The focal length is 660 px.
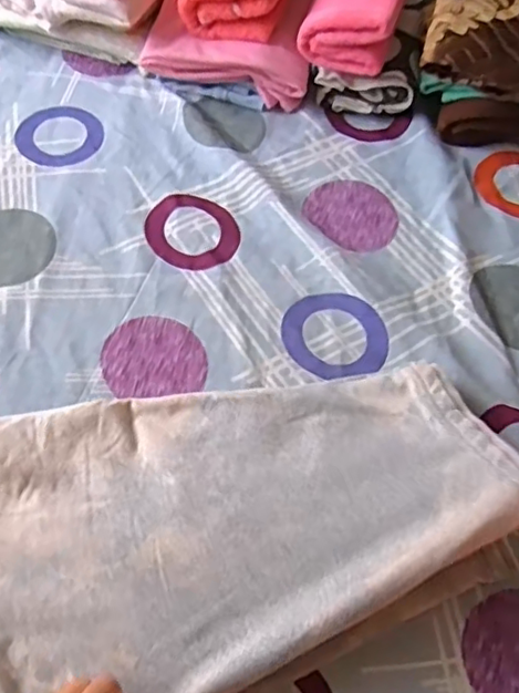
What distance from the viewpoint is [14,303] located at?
1.966ft

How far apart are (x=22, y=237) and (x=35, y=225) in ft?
0.061

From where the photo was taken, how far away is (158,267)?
626 millimetres

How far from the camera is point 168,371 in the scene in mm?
574

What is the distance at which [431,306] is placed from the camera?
614mm

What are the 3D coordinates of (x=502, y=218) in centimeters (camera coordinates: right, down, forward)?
(24.1, -12.7, 66.6)

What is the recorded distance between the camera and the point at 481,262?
63.8cm

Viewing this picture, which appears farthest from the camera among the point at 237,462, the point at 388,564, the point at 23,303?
the point at 23,303

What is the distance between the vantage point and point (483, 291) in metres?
0.618

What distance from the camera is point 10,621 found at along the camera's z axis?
0.456 m

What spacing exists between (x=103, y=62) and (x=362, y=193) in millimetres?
346

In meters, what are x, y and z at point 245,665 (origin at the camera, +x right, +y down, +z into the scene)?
(-0.009, 0.205, 0.423)

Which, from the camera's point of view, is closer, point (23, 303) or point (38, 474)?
point (38, 474)

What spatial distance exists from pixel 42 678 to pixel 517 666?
32.9 cm

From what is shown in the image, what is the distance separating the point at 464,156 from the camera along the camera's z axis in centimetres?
70.4

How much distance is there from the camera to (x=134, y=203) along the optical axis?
0.661m

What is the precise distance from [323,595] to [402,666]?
0.300 feet

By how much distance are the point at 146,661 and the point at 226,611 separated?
6.2cm

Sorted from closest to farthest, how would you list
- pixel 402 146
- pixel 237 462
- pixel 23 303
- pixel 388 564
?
pixel 388 564 < pixel 237 462 < pixel 23 303 < pixel 402 146

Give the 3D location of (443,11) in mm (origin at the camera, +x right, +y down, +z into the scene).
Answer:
(174, -318, 639)

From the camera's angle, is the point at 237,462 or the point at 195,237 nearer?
the point at 237,462

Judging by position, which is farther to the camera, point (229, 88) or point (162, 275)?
point (229, 88)

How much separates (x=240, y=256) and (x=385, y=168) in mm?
188
